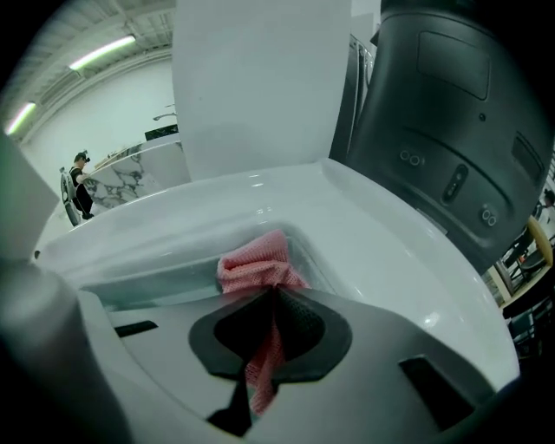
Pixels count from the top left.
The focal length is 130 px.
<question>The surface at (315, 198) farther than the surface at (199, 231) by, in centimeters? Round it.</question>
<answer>The gap is 4 centimetres.</answer>
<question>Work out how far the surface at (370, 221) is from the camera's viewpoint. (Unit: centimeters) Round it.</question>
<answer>Estimated at 12 centimetres.</answer>
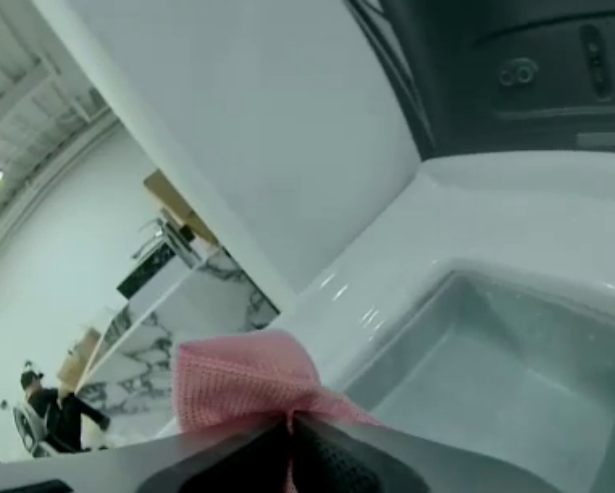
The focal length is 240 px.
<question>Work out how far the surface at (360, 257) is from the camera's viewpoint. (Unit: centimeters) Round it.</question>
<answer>Estimated at 20 centimetres.</answer>
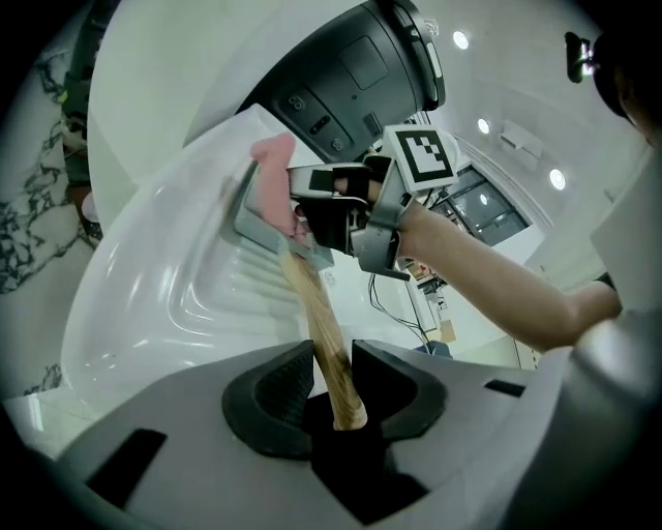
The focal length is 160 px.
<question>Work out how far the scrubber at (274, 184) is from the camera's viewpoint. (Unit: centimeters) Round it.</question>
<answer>Estimated at 14 centimetres.</answer>
